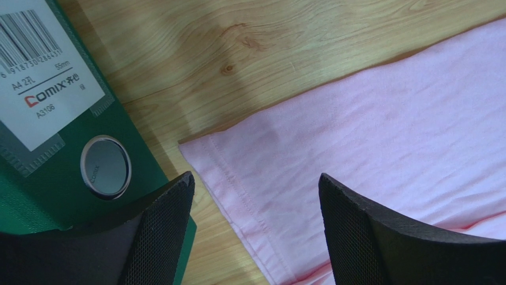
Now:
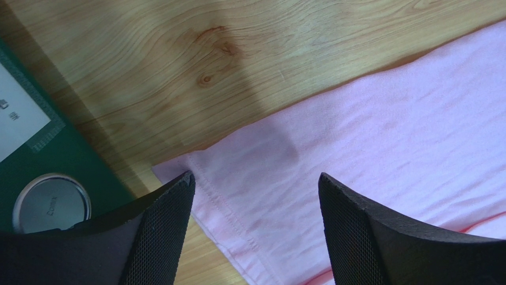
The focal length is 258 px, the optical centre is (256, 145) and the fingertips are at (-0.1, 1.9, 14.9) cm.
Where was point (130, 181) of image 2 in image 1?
[159, 156]
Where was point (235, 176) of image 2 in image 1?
[250, 157]
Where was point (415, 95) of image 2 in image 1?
[414, 88]
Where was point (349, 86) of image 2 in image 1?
[353, 77]
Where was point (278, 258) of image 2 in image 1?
[287, 242]
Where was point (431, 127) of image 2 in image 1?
[430, 119]
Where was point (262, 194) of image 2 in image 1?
[273, 176]
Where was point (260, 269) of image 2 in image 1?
[270, 252]
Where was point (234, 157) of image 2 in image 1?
[249, 139]
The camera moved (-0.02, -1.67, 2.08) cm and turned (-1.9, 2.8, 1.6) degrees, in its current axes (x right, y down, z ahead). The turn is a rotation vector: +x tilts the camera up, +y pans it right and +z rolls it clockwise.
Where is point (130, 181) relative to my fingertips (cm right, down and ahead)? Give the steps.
Match in image 1: (159, 156)
Lens distortion: small
Corrected for the turn = (159, 156) rotated by (1.9, -2.8, -1.6) degrees = (145, 151)
Shift in y = 151 - 181 = -30 px
Pixels from centre = 151 - 145 = 6 px
Depth = (focal length * move down - pixels from centre * move ahead) / shift = (258 * (-1.67) - 6 * 2.08) / (-30) = (-430.86 - 12.48) / (-30) = -443.34 / (-30) = 14.8 cm
Right of the camera = (x - centre x) * depth / focal length = (130 - 256) * 14.8 / 258 = -7.2 cm
Down from the camera = (y - centre y) * depth / focal length = (181 - 145) * 14.8 / 258 = 2.1 cm
Offset = (right, down, depth) - fingertips = (-7.2, 2.1, 14.8) - (-0.1, 1.9, 14.9) = (-7.1, 0.2, -0.1) cm
Between the fingers? no
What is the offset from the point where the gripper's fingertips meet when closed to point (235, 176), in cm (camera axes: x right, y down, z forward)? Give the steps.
Match in image 1: (250, 157)
Lens distortion: small
Corrected for the turn = (250, 157) rotated by (1.9, -2.8, -1.6) degrees = (238, 149)
Shift in y = 149 - 176 = -27 px
Pixels from centre = 149 - 145 = 4 px
Depth = (focal length * move down - pixels from centre * move ahead) / shift = (258 * (-1.67) - 4 * 2.08) / (-27) = (-430.86 - 8.32) / (-27) = -439.18 / (-27) = 16.3 cm
Right of the camera = (x - centre x) * depth / focal length = (235 - 256) * 16.3 / 258 = -1.3 cm
Down from the camera = (y - centre y) * depth / focal length = (176 - 145) * 16.3 / 258 = 2.0 cm
Offset = (right, down, depth) - fingertips = (-1.3, 2.0, 16.3) - (-0.1, 1.9, 14.9) = (-1.2, 0.1, 1.4) cm
Between the fingers? maybe
